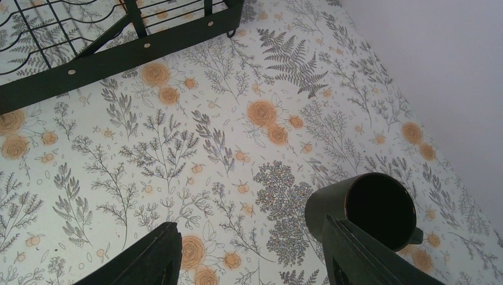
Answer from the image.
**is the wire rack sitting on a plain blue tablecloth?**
No, the surface under it is white with a grey and orange plant print.

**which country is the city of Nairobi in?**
Nairobi is in Kenya.

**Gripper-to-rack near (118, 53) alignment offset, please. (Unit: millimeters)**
181 millimeters left / 38 millimeters up

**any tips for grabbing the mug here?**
Grip it gently around the body or by the rim, and go slowly so it doesn't roll or tip.

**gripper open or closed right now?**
It's open.

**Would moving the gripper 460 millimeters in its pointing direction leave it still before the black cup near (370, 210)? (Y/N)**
N

